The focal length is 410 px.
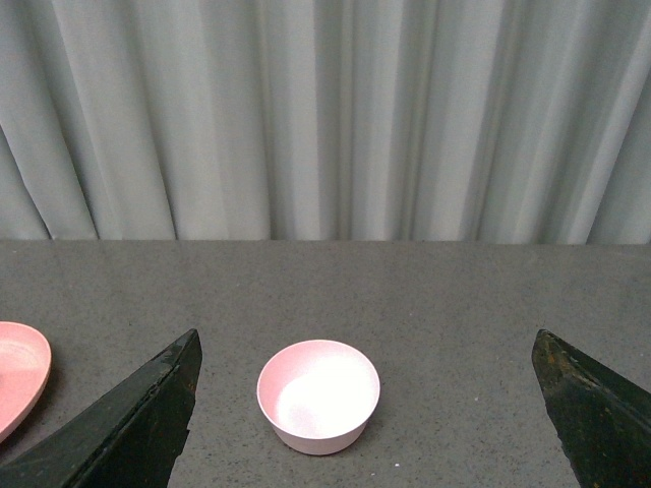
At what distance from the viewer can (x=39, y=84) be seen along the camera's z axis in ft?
1.978

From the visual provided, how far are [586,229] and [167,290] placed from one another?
0.727 meters

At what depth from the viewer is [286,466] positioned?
37.4 cm

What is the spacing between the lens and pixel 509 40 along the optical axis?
1.951 ft

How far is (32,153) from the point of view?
0.639 meters

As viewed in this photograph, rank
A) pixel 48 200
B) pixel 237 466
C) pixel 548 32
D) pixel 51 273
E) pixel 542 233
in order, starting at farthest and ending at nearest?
pixel 542 233 > pixel 48 200 > pixel 51 273 > pixel 548 32 > pixel 237 466

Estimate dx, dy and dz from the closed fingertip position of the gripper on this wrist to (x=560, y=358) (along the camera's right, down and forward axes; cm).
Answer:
(4.4, 0.2, -1.2)

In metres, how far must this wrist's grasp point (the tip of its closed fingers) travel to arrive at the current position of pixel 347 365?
0.363

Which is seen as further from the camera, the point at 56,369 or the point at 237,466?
the point at 56,369

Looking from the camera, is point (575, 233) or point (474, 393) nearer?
point (474, 393)

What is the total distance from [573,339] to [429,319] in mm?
181

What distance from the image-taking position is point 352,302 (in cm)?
58.3

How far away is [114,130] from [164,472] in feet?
2.153

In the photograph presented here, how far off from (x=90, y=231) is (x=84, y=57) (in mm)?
314

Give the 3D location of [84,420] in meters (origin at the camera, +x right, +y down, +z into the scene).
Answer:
(-0.041, 0.029, 0.068)

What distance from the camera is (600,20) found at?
569 millimetres

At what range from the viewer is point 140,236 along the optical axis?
0.742 m

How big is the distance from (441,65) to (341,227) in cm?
32.4

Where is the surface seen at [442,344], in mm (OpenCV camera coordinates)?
(147, 120, 510)

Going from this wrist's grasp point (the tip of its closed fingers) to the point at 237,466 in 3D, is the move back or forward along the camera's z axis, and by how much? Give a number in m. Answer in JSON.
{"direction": "forward", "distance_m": 0.274}

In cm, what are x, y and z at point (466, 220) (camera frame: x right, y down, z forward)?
(25.6, -5.3, 73.9)

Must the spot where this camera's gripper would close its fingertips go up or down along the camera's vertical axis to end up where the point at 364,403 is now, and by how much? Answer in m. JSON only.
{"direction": "down", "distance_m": 0.136}

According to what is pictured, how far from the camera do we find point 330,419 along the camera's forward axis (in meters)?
0.413

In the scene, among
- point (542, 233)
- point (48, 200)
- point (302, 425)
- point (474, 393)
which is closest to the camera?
point (302, 425)

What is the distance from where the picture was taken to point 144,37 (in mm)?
583

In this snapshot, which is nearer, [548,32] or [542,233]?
[548,32]

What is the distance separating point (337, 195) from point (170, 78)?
32.8 centimetres
